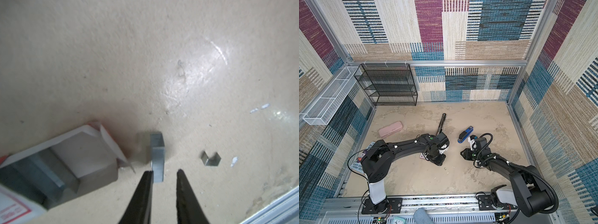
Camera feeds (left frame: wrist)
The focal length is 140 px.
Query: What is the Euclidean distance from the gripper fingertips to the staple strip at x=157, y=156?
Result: 17mm
